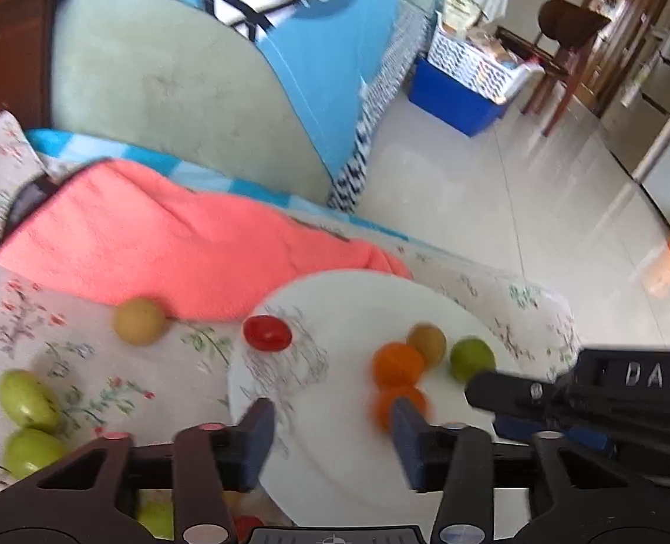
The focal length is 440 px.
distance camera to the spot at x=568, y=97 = 1.987 m
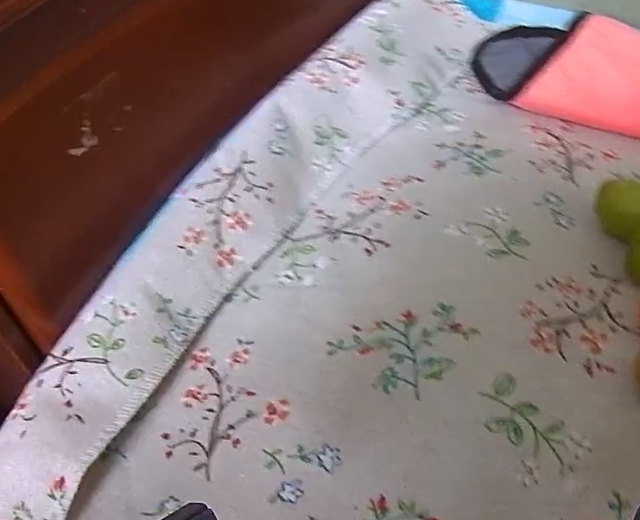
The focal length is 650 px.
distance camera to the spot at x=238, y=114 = 0.339 m
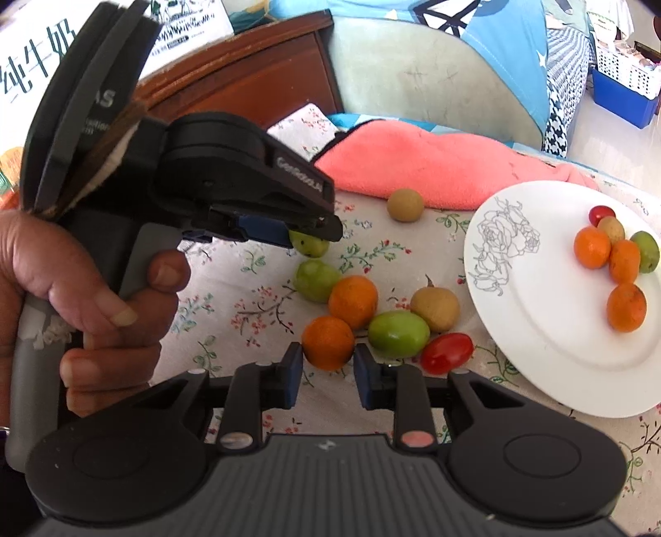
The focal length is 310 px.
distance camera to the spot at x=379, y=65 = 0.354 m
